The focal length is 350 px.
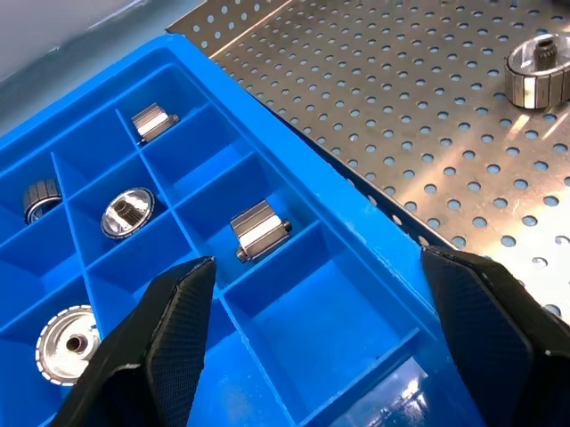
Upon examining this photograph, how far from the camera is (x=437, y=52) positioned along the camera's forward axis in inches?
10.16

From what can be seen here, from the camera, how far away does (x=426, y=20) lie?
280mm

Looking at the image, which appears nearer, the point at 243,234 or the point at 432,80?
the point at 243,234

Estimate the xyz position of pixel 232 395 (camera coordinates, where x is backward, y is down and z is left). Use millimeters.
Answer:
(-160, 83, 24)

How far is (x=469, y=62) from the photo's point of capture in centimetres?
24.5

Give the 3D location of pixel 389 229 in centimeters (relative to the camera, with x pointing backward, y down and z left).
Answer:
(-11.6, 0.5, -3.4)

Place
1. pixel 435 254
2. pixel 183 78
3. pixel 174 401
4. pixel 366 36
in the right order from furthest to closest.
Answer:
pixel 366 36 > pixel 183 78 > pixel 435 254 > pixel 174 401

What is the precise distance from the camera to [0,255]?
0.198 metres

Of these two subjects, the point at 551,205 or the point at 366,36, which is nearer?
the point at 551,205

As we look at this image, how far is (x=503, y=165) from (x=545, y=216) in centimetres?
3.7

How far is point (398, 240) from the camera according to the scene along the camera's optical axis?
11.2 centimetres

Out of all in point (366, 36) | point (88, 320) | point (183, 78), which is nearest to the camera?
point (88, 320)

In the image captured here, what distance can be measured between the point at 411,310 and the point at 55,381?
159mm

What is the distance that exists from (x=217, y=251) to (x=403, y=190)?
0.366 feet

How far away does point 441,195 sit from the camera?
0.197 m

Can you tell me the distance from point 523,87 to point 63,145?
0.284 m

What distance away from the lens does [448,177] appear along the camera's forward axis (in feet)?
0.664

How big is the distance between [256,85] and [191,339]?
247 mm

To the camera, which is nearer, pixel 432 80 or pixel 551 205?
pixel 551 205

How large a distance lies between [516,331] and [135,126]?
232mm

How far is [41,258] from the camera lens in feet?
0.690

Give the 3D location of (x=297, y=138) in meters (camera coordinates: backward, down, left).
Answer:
(-0.154, -0.034, -0.005)

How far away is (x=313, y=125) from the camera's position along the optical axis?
0.249 m
